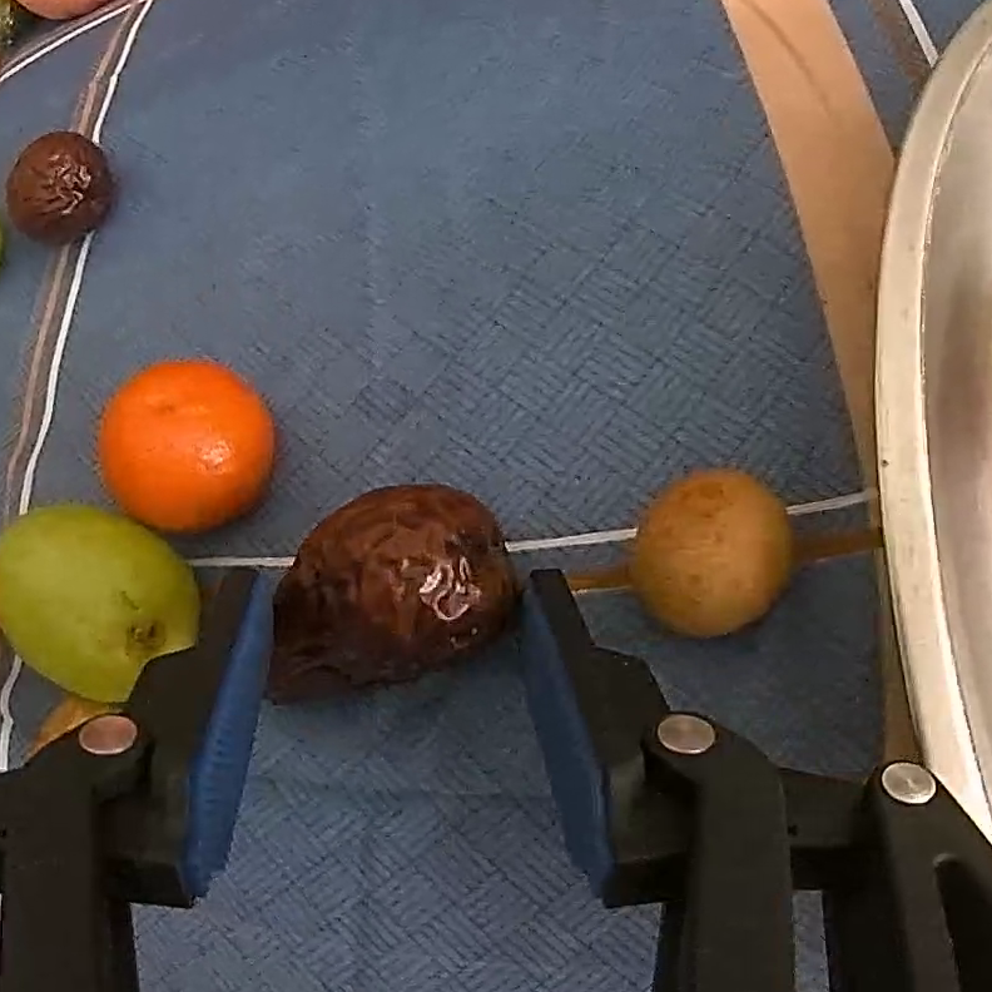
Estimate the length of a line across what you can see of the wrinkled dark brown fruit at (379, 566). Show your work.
Actual span: about 3.0 cm
Endpoints: (366, 494), (401, 680)
Span in pixels = sqrt((401 - 366)^2 + (680 - 494)^2) = 189 px
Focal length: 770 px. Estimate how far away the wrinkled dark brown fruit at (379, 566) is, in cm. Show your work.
Distance = focal length * actual span / span in pixels = 770 * 3.0 / 189 = 12.2 cm
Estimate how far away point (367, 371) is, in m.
0.160
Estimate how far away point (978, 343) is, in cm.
10.2
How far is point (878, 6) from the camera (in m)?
0.135
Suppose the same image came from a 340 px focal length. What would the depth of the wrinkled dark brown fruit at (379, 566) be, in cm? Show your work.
Distance = focal length * actual span / span in pixels = 340 * 3.0 / 189 = 5.4 cm
